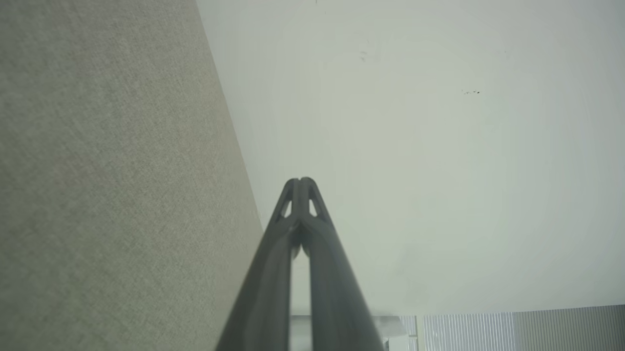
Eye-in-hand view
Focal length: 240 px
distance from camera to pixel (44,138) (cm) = 12.0
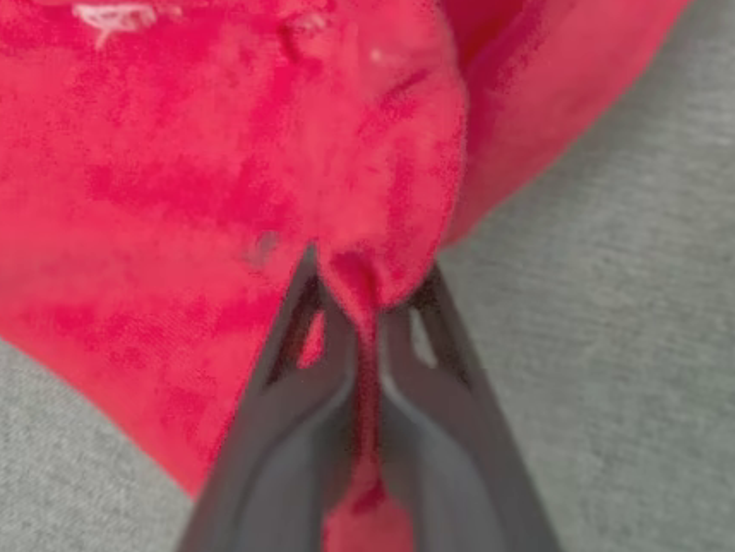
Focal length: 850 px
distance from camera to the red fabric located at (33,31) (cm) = 15.6
